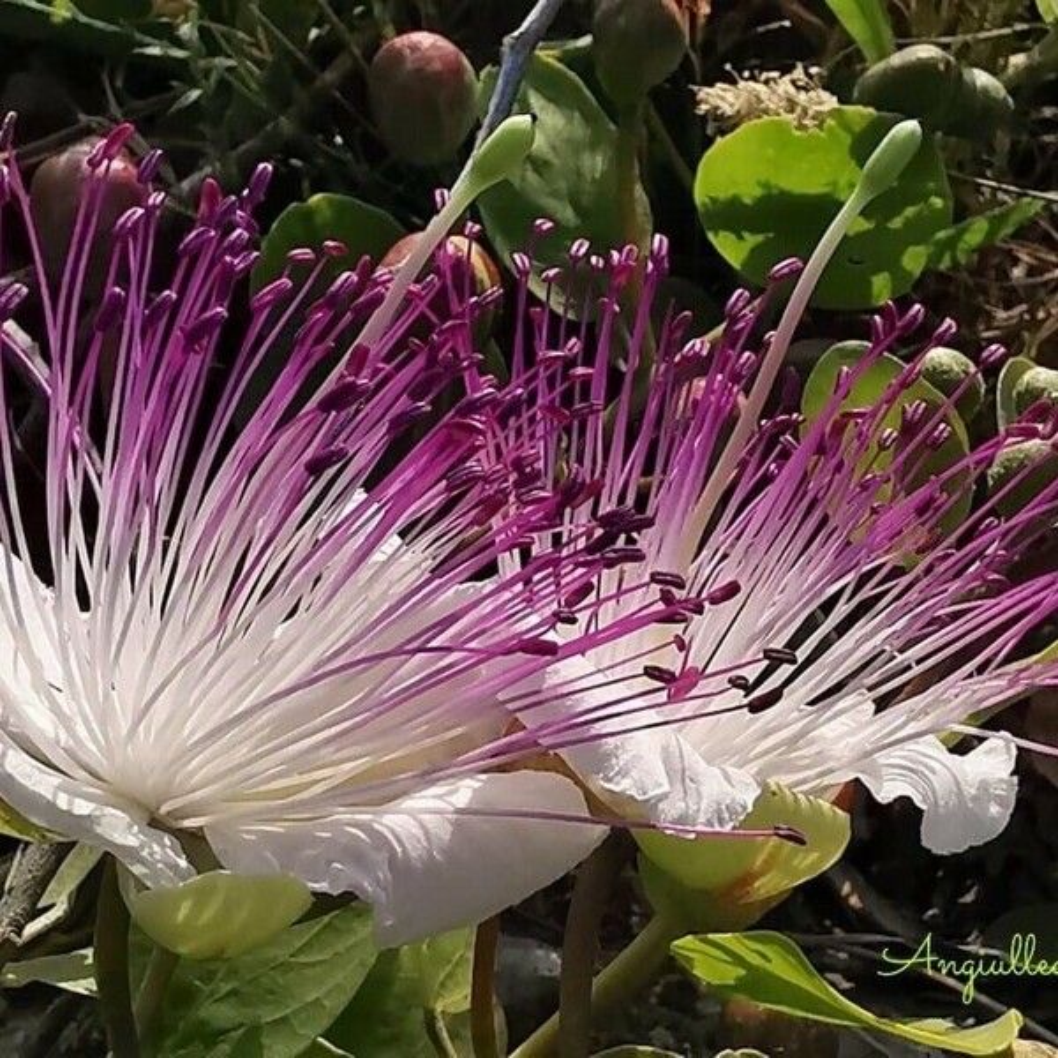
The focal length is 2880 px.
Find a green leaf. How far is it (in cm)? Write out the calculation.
Pixel: (813, 995)
Endpoints: (672, 946), (1007, 1048)
Size in pixels = √((1007 - 672)² + (1048 - 946)²) = 350 px
Real size ≈ 2.6 cm
Depth = focal length · real size / size in pixels = 2880 · 2.6 / 350 = 21.4 cm
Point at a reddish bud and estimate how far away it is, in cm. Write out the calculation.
Pixel: (66, 203)
Endpoints: (57, 281), (96, 138)
Size in pixels = √((96 - 57)² + (281 - 138)²) = 148 px
Real size ≈ 1.3 cm
Depth = focal length · real size / size in pixels = 2880 · 1.3 / 148 = 25.3 cm
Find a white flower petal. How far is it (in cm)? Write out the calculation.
Pixel: (425, 850)
Endpoints: (228, 868), (602, 836)
Size in pixels = √((602 - 228)² + (868 - 836)²) = 375 px
Real size ≈ 2.6 cm
Depth = focal length · real size / size in pixels = 2880 · 2.6 / 375 = 20.0 cm
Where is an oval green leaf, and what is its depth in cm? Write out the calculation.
Pixel: (561, 173)
Endpoints: (551, 59), (570, 288)
Size in pixels = √((570 - 551)² + (288 - 59)²) = 230 px
Real size ≈ 2.1 cm
Depth = focal length · real size / size in pixels = 2880 · 2.1 / 230 = 26.3 cm
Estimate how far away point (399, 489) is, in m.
0.205
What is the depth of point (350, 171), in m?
0.278
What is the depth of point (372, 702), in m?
0.202
